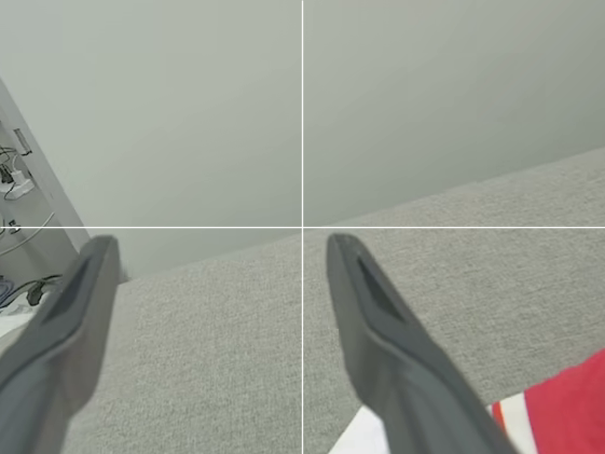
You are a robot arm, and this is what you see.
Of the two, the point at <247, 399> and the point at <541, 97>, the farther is the point at <541, 97>.
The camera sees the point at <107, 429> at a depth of 29.2 centimetres.
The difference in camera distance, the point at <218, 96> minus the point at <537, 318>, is 29.8 centimetres.
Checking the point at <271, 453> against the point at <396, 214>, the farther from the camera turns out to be the point at <396, 214>.
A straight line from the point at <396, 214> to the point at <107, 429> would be 25.2 centimetres long.
